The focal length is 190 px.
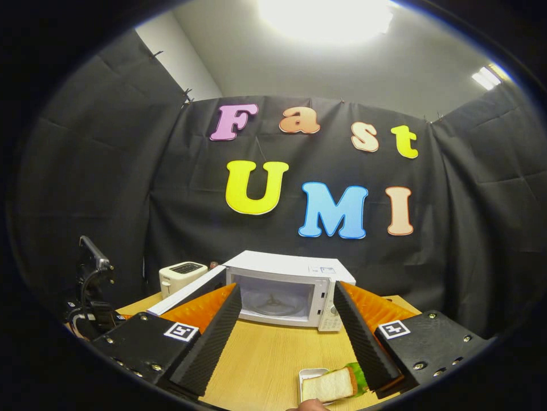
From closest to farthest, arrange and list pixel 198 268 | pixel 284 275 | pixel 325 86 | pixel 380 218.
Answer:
1. pixel 284 275
2. pixel 198 268
3. pixel 380 218
4. pixel 325 86

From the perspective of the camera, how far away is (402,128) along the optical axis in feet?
2.981

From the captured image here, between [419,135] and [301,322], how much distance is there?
1.415m

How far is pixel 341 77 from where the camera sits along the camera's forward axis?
1612mm

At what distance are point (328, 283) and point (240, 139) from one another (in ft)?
3.048

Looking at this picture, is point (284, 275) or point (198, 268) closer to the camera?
point (284, 275)

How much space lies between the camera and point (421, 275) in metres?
0.700

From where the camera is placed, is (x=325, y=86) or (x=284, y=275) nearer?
(x=284, y=275)

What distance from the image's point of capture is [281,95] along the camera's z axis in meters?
1.046

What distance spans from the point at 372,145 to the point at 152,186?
133.8cm

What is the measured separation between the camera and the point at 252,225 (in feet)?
2.905

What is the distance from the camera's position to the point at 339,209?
0.863 meters

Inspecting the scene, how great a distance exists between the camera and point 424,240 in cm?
75.1

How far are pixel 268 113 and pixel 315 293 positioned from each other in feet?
3.630

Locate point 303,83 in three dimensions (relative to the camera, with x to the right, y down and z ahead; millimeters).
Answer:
(360, -1826, 1873)

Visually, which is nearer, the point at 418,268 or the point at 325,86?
the point at 418,268

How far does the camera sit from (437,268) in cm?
67.5

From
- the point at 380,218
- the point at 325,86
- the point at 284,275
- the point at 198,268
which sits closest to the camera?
the point at 284,275

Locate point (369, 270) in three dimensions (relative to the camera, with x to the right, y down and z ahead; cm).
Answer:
(48.6, 37.6, 78.2)

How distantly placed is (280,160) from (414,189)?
2.659 feet

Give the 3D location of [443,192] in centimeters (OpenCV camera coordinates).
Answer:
(102.3, -10.3, 74.0)

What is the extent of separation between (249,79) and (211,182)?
80.49 inches

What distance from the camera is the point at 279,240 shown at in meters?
0.863
